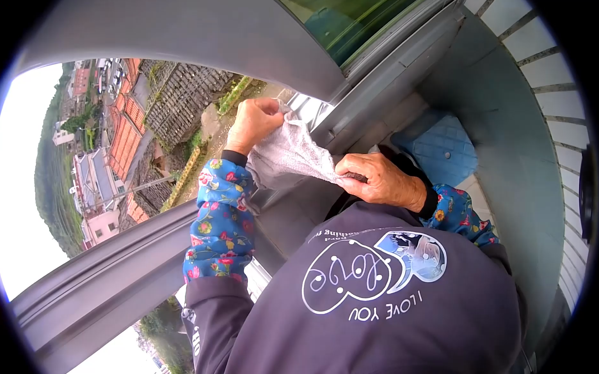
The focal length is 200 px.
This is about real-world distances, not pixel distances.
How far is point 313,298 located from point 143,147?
8388mm

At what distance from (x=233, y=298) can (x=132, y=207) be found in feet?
29.135

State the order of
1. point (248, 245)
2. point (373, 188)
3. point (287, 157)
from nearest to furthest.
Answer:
point (373, 188), point (248, 245), point (287, 157)

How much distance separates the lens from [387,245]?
0.636 feet

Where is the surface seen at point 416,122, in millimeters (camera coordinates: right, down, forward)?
(690, -381, 968)

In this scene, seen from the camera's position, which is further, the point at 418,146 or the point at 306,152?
the point at 418,146

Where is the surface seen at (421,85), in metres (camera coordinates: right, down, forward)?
(0.646, -0.539, 0.793)

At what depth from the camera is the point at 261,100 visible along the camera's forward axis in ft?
1.089

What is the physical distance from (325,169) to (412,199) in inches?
5.78

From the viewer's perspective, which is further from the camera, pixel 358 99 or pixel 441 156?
pixel 441 156

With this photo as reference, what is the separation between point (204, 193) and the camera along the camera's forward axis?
29.5 centimetres

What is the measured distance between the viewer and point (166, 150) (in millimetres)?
6444

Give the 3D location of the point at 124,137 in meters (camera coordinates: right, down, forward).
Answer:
(-6.957, -2.088, 5.386)

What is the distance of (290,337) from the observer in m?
0.138

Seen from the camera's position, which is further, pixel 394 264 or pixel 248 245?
pixel 248 245

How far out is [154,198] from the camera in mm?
6327

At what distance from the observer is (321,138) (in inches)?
14.13

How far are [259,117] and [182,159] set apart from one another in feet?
27.707

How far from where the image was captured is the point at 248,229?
0.352 metres

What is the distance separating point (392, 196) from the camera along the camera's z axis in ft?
0.853

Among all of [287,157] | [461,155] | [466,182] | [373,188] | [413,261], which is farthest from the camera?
[466,182]

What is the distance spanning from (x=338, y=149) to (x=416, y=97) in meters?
0.552

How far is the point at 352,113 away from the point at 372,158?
0.138 m
